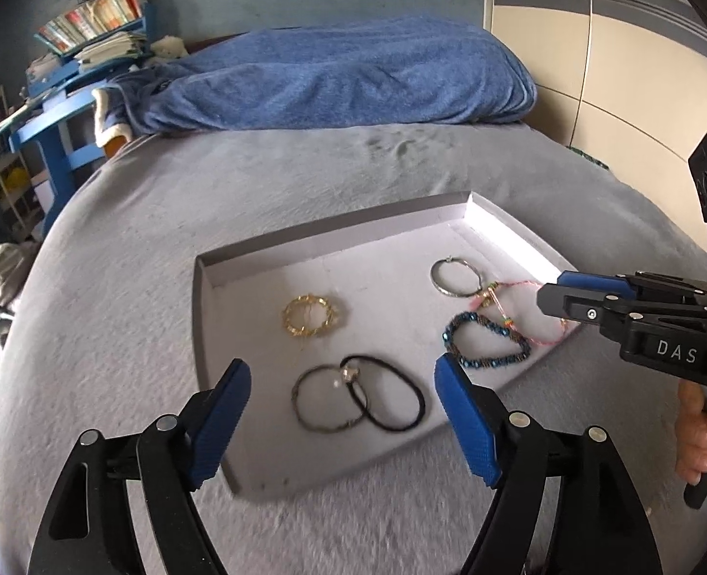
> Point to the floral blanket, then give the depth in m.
The camera can't see the floral blanket from here.
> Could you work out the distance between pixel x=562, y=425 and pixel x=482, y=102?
around 0.877 metres
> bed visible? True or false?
true
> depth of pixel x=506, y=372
around 0.184 metres
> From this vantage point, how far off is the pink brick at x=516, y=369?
This photo doesn't show any pink brick.
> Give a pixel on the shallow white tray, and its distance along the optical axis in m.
x=334, y=236, 0.267 metres
